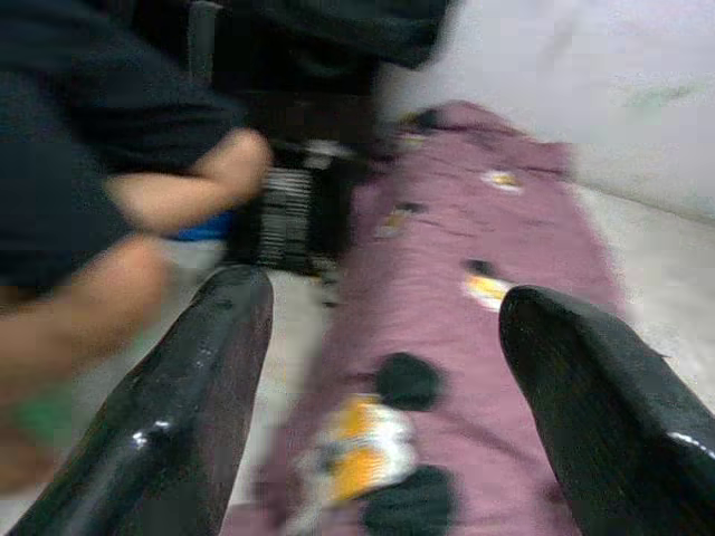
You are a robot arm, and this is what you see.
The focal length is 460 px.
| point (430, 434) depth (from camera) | 46.9 cm |
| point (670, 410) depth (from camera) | 5.8 cm |
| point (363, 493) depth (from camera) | 41.7 cm |
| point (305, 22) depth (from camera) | 86.9 cm |
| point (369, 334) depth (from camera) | 61.2 cm |
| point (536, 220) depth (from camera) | 97.5 cm |
